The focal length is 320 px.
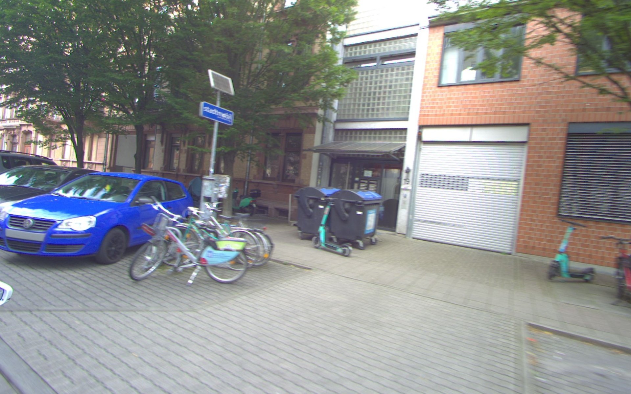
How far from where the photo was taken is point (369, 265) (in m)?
6.77

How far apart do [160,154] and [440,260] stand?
53.8 ft

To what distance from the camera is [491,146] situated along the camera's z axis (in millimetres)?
10075

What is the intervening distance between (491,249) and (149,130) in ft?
61.6

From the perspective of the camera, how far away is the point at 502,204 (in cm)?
985

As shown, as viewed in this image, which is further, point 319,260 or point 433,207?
point 433,207

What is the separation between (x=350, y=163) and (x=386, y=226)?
310cm

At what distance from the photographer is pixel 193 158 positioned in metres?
17.3

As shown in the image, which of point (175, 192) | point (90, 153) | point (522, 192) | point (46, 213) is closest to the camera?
point (46, 213)

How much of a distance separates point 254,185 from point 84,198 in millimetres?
9371

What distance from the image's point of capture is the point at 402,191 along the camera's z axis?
37.0 feet

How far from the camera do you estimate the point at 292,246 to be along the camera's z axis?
26.5ft

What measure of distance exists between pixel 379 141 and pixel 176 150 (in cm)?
1234

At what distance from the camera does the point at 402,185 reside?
36.9 ft

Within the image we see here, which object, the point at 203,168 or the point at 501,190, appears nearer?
the point at 501,190

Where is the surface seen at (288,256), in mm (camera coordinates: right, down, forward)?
(-612, 1044, 6940)

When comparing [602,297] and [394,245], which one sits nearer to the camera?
[602,297]

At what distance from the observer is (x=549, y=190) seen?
29.9 feet

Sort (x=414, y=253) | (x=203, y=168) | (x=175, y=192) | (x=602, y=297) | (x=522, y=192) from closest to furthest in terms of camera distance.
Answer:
(x=602, y=297)
(x=175, y=192)
(x=414, y=253)
(x=522, y=192)
(x=203, y=168)

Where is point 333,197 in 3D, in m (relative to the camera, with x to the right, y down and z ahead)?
(0.42, -0.20, 8.32)

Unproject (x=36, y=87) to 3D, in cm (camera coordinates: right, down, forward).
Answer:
(-1025, -417, 1188)

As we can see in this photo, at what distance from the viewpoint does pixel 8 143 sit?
1240 inches

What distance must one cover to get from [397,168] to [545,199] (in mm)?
5441
